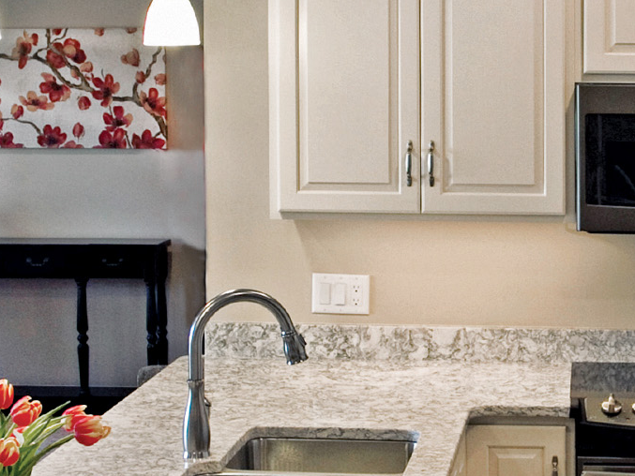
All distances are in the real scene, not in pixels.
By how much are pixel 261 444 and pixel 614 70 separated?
1224mm

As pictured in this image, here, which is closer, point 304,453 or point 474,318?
point 304,453

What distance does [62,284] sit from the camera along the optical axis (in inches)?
298

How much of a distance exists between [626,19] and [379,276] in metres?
0.96

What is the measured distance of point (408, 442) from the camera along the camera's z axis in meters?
3.17

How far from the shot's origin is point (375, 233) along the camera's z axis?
405 cm

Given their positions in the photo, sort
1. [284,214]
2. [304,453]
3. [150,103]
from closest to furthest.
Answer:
[304,453] < [284,214] < [150,103]

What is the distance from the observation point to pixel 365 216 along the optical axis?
151 inches

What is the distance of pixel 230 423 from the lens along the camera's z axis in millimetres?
3254

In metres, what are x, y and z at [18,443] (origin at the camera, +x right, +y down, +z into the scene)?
(-0.35, 0.24, 1.85)

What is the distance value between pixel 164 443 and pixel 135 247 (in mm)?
4135

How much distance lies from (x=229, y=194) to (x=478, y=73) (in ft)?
2.59

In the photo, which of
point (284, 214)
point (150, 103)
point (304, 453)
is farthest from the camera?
point (150, 103)

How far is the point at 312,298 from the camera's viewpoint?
409 cm

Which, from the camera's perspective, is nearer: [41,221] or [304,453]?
[304,453]

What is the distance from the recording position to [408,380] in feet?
12.3

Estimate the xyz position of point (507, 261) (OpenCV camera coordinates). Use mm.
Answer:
(496, 62, 4002)

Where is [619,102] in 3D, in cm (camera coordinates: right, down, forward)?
(70, -31, 354)

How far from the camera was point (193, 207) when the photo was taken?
24.5 feet

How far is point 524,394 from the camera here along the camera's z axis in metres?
3.58

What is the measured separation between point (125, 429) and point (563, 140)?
124 centimetres

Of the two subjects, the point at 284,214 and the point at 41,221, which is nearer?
the point at 284,214

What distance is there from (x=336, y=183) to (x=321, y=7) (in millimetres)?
418
